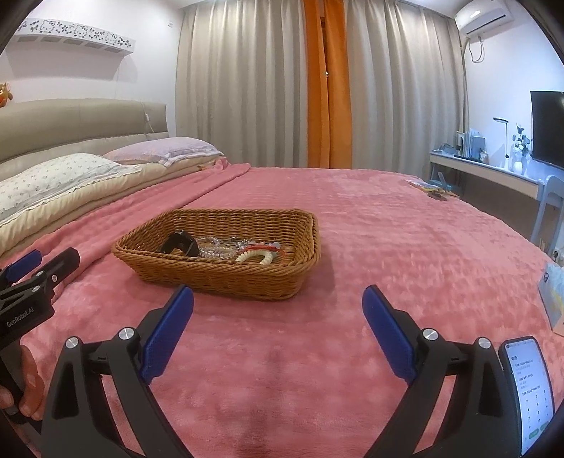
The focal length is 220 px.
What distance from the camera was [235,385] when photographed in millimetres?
145

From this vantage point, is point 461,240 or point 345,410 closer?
point 345,410

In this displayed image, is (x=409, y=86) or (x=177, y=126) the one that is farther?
(x=177, y=126)

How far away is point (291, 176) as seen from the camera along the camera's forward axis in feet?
3.66

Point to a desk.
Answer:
(489, 172)

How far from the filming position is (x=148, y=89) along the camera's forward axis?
4.654 feet

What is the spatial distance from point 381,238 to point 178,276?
0.36 m

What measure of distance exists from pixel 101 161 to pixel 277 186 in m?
0.69

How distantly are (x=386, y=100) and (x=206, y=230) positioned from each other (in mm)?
2123

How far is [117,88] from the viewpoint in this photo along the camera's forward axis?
3.523ft

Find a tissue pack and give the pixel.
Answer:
(557,298)

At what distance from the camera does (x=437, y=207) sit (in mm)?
617

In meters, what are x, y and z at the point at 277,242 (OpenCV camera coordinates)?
(-0.008, 0.022, 0.380)

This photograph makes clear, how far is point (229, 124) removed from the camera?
196.4 cm

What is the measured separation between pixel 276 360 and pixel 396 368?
13.2 centimetres

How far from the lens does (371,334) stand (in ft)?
0.63

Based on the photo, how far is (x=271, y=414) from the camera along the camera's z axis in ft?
0.40

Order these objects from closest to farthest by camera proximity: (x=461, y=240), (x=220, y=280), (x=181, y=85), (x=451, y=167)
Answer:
(x=220, y=280) < (x=461, y=240) < (x=451, y=167) < (x=181, y=85)

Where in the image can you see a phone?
(530, 395)

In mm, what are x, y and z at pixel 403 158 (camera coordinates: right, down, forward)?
(1186, -685, 1855)
